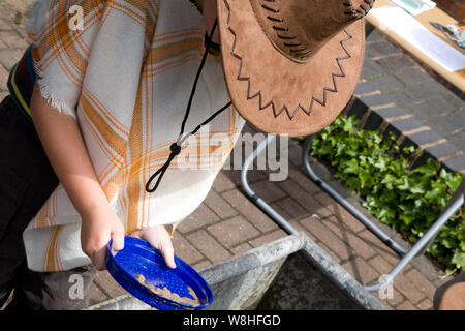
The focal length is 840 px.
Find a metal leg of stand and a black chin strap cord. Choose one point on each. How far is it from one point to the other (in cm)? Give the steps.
Metal leg of stand: pixel (346, 203), depth ≈ 245.9 cm
Black chin strap cord: pixel (181, 134), depth ≈ 137.5 cm
Difference in the image plane ≈ 44.5 cm
Depth difference = 245.9 - 137.5 = 108.4 cm
Distance = √(difference in the image plane² + depth difference²) = √(44.5² + 108.4²) = 117.2 cm
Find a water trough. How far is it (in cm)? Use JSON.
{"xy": [275, 282], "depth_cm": 177.3}
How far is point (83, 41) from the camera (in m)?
1.32
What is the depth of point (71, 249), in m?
1.44
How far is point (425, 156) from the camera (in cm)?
258.4
